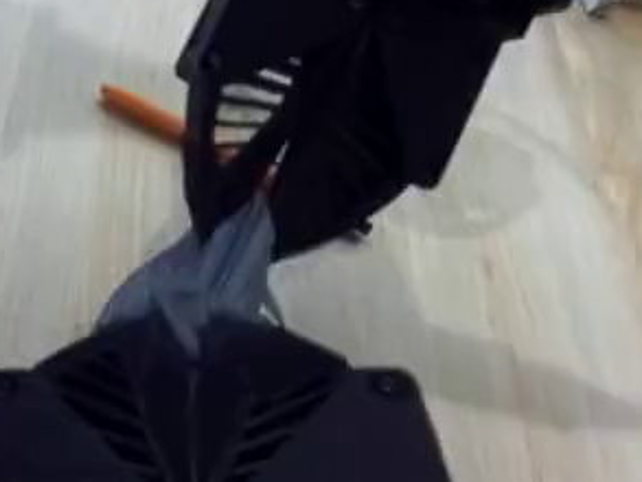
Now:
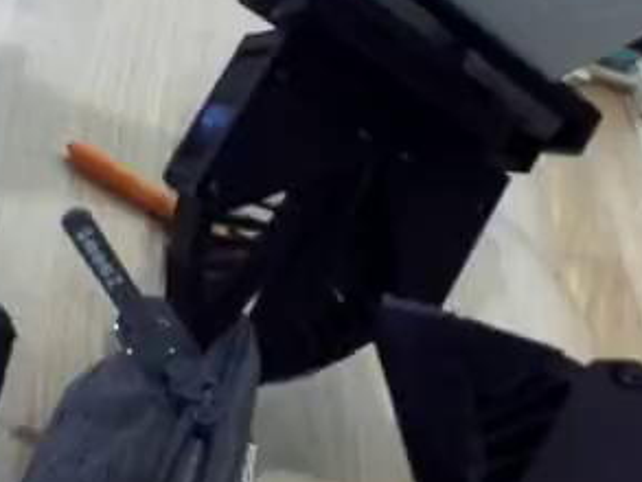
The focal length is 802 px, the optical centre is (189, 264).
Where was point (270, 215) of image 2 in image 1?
[280, 97]
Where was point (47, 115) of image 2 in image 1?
[80, 63]
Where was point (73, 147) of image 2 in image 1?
[106, 88]
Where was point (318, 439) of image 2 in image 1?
[356, 341]
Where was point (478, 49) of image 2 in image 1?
out of view
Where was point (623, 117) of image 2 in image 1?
out of view
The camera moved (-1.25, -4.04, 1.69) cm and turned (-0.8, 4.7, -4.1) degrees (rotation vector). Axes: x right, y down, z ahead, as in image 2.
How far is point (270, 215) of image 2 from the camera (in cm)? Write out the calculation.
Same point in image 1: (280, 97)
Lens distortion: small
With the camera's turn undone = (280, 97) rotated by (0.8, -4.7, 4.1) degrees = (226, 91)
Shift in y = 91 - 215 = -124 px
Pixels from centre = 91 - 264 = -173 px
Depth = (focal length * move down - pixels from centre * move ahead) / shift = (802 * (-4.04) - (-173) * 1.69) / (-124) = (-3240.08 - (-292.37)) / (-124) = -2947.71 / (-124) = 23.8 cm
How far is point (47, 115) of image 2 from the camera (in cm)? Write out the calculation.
Same point in image 1: (80, 63)
Lens distortion: small
With the camera's turn undone = (80, 63) rotated by (0.8, -4.7, 4.1) degrees = (27, 38)
Shift in y = 38 - 115 = -77 px
Pixels from centre = 38 - 264 = -226 px
Depth = (focal length * move down - pixels from centre * move ahead) / shift = (802 * (-4.04) - (-226) * 1.69) / (-77) = (-3240.08 - (-381.94)) / (-77) = -2858.14 / (-77) = 37.1 cm
